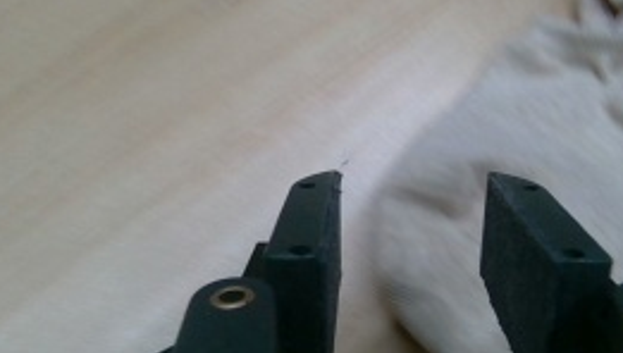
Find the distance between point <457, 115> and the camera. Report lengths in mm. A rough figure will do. Its depth is about 164 millimeters.
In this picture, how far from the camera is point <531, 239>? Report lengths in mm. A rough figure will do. Close to 77 millimeters.
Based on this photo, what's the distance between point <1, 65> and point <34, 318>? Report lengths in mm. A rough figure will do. Roughly 95 millimeters.
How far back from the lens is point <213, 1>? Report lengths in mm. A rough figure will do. I'd estimate 199 millimeters.
